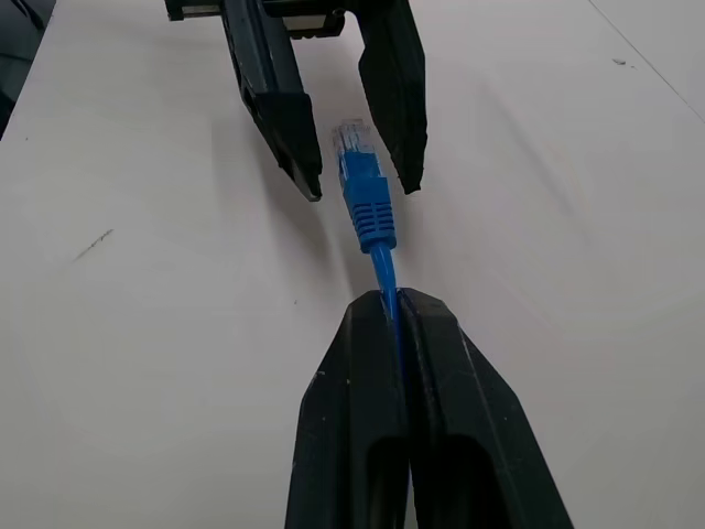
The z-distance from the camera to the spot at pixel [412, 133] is 14.3 cm.
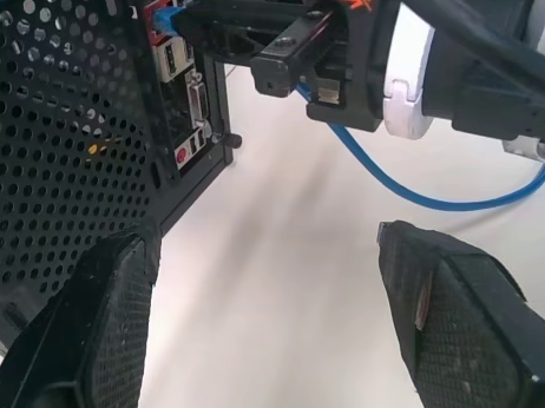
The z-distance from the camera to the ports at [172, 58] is 24.2 cm.
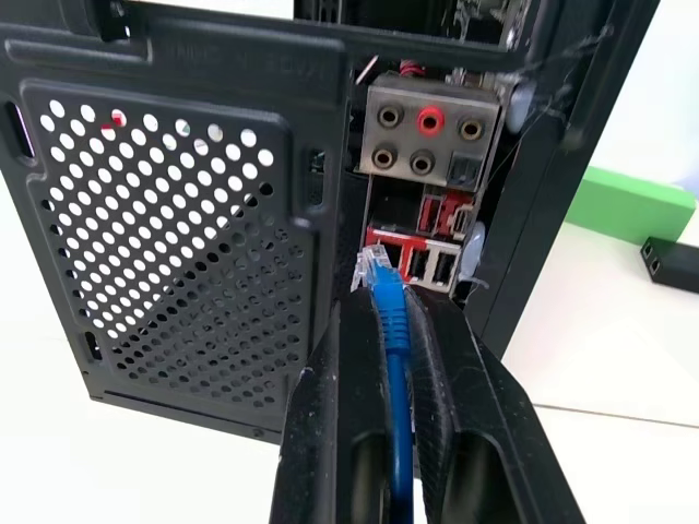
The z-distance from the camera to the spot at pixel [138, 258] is 16.8 cm.
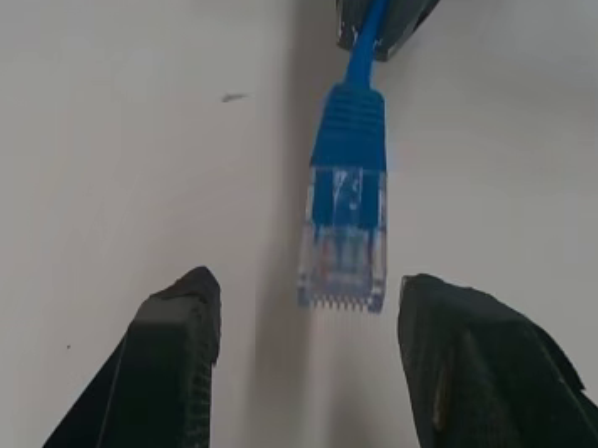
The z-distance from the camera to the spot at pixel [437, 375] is 8.7 cm.
